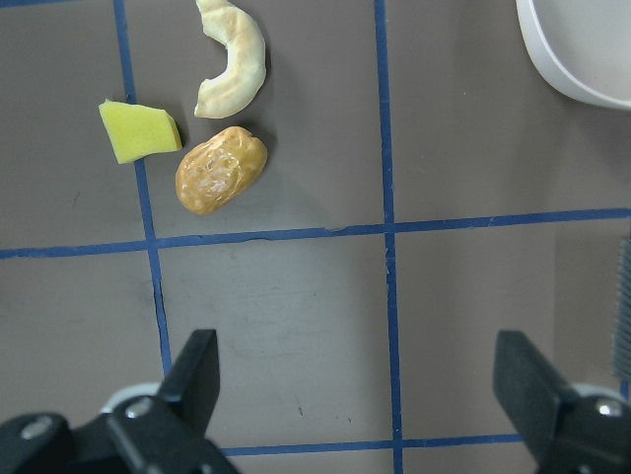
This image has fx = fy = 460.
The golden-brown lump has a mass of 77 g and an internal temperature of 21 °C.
(1) How far apart, point to point, are the crescent at (232, 61) and the point at (352, 202)? Use a full sentence.
Solution: The vector from the crescent at (232, 61) to the point at (352, 202) has a length of 6.7 inches.
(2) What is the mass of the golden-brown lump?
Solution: 77 g
(3) From the camera, how far is the chunk at (220, 170)? Use a full sentence.
Solution: Seen from the camera, the chunk at (220, 170) lies at a depth of 15.7 inches.
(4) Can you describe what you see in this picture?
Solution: Between the open black gripper fingers and beyond is a grey surface marked with a grid of blue lines, holding a pale curved piece, a yellow-green block and a golden-brown lump, with part of a white object at the top right.
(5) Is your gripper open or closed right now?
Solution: Your gripper is open, with its two fingers wide apart.
(6) From the camera's point of view, is the crescent at (232, 61) or the point at (410, 383) farther away? Use a full sentence.
Solution: Of the two, the point at (410, 383) and the crescent at (232, 61), the farther is the point at (410, 383).
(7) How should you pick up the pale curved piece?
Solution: Gently, gripping across its middle.
